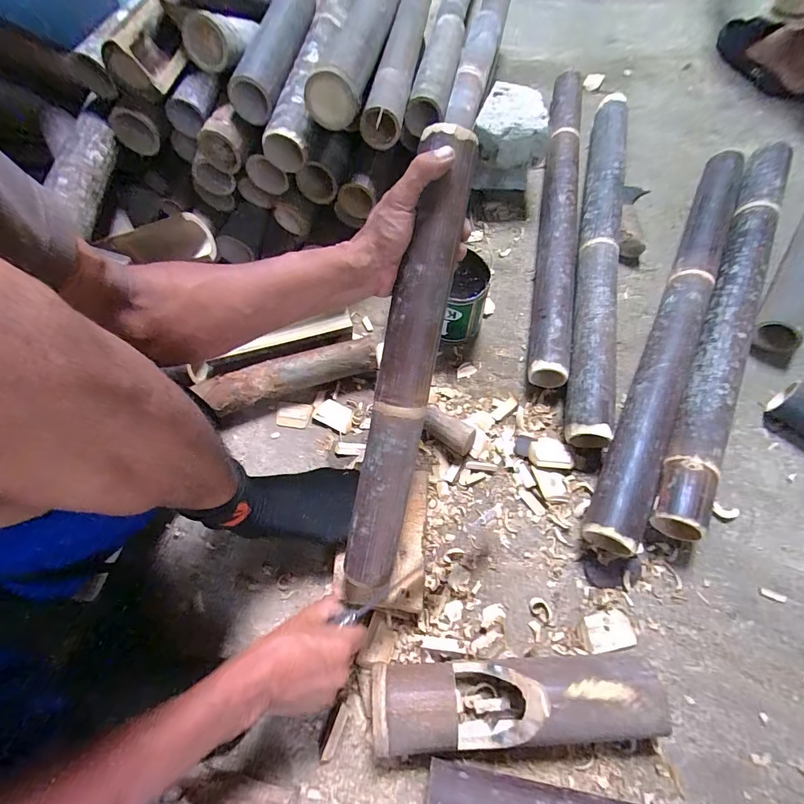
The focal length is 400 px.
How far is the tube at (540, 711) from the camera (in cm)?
44.8
